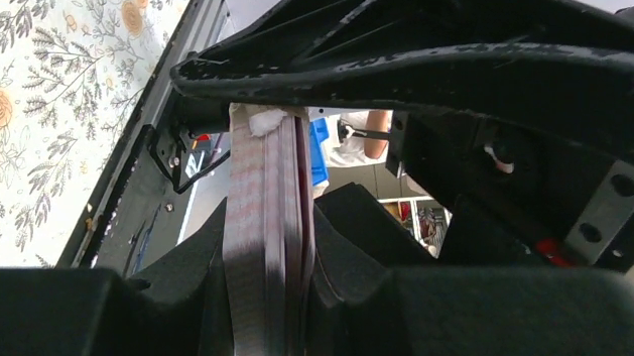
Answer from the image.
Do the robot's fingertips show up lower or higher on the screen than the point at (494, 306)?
Higher.
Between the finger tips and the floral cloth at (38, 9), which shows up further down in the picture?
The finger tips.
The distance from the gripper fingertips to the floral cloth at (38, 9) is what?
Around 0.303 meters.
